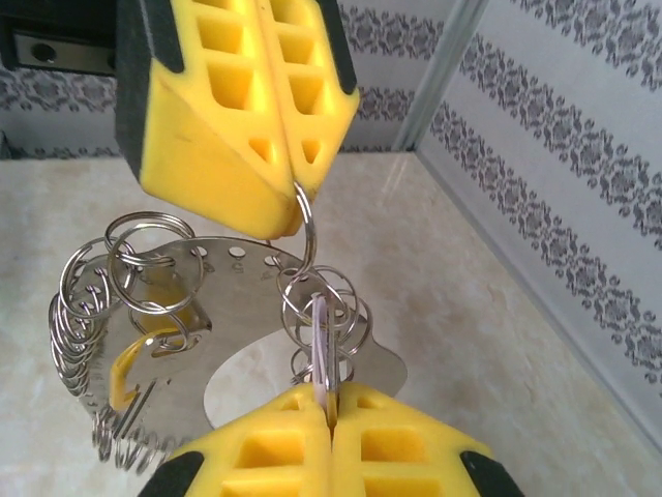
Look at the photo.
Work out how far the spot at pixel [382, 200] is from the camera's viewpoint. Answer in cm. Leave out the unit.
72

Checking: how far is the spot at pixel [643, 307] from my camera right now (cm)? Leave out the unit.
54

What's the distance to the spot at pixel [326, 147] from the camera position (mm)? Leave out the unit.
94

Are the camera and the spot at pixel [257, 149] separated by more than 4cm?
yes

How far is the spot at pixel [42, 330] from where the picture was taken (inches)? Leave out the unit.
16

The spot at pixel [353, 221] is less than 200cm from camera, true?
yes

